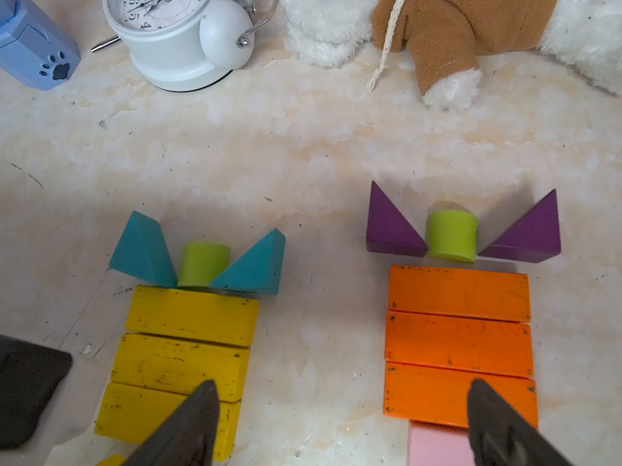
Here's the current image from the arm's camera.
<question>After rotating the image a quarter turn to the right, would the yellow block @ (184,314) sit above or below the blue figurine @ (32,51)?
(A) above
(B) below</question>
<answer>B</answer>
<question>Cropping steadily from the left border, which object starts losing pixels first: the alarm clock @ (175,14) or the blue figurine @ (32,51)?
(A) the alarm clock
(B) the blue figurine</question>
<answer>B</answer>
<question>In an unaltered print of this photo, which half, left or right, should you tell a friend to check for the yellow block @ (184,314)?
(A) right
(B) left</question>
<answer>B</answer>
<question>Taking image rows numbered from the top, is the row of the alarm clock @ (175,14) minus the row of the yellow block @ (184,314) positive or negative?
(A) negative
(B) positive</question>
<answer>A</answer>
